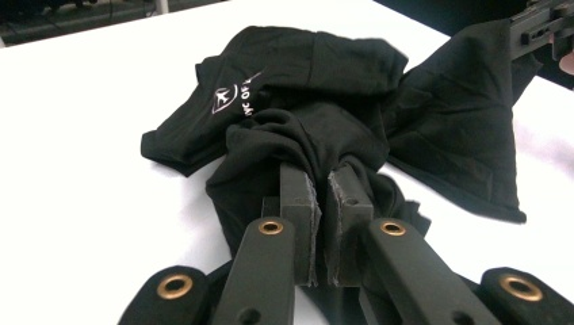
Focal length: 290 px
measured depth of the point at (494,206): 23.0 cm
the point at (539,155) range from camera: 30.0 cm
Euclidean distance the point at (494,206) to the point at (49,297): 29.7 cm
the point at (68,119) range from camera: 22.1 cm
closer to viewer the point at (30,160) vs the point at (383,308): the point at (383,308)
